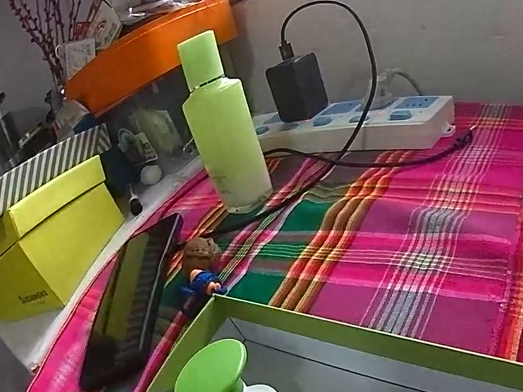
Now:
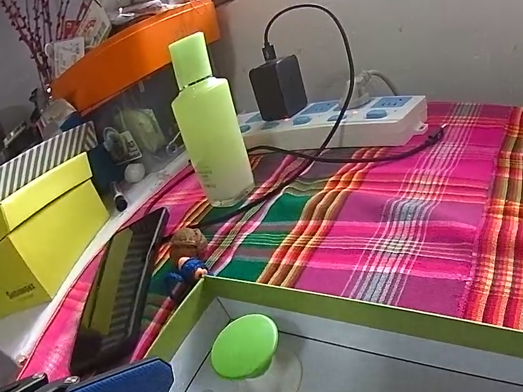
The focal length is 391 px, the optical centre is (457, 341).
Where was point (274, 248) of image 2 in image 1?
[293, 260]
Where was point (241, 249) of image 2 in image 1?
[257, 261]
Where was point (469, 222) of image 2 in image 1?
[502, 236]
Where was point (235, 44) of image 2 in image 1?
[252, 42]
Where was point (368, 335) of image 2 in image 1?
[393, 367]
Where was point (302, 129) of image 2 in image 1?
[322, 130]
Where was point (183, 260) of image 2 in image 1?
[195, 272]
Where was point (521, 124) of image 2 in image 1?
out of view
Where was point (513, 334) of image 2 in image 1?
out of view
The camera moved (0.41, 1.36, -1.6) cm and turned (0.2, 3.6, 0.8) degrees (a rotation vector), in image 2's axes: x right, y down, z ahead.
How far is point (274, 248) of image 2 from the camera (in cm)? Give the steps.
In image 1: (293, 260)
Lens distortion: too large to triangulate
Depth: about 23.1 cm
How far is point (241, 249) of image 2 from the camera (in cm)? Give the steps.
In image 1: (257, 261)
Lens distortion: too large to triangulate
Depth: about 23.3 cm
